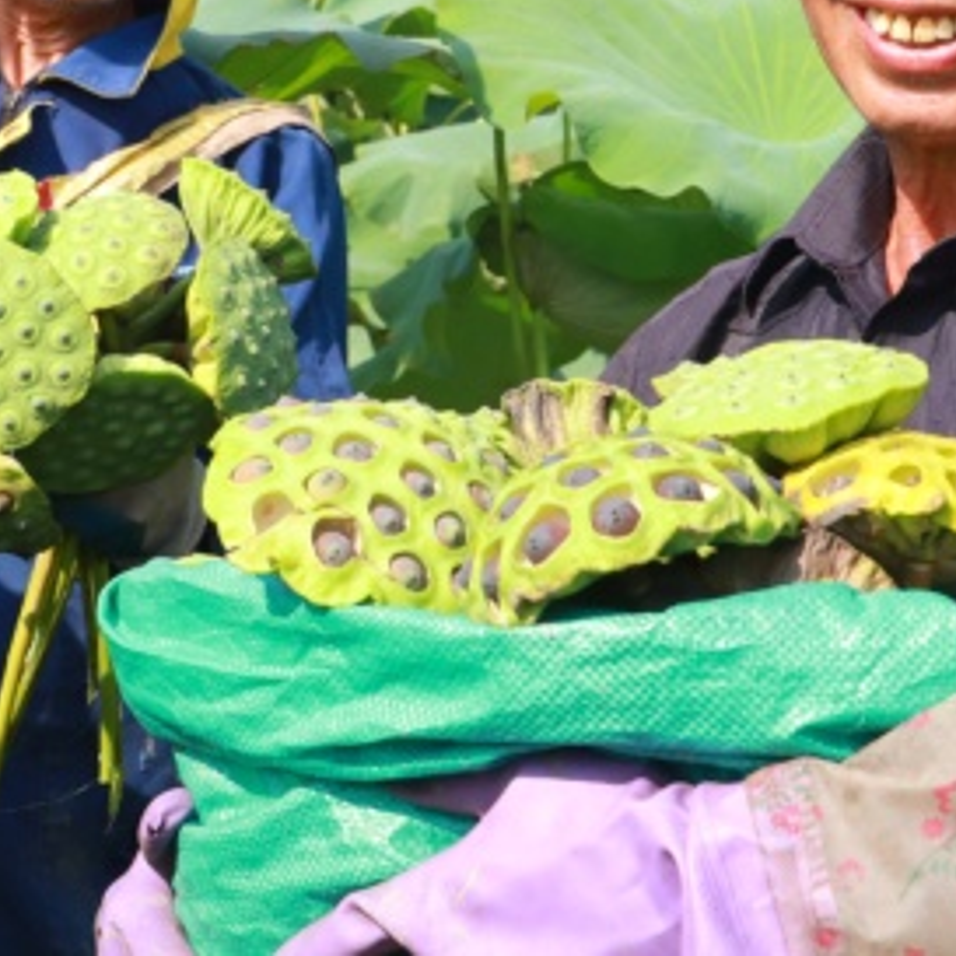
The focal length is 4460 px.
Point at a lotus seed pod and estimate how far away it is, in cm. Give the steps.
Pixel: (618, 516)
Edges: (478, 558), (761, 474)
Span in the image = √((761 - 478)² + (558 - 474)²) = 295 px
Physical span ≈ 10.3 cm
Depth = focal length × physical span / span in the image = 4460 × 10.3 / 295 = 155.7 cm
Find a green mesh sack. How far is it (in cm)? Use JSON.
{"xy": [502, 698], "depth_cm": 153.1}
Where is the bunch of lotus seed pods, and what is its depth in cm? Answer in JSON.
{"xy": [642, 495], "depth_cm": 154.7}
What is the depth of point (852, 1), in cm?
193.6
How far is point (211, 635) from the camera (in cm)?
161.2
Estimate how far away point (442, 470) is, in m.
1.607
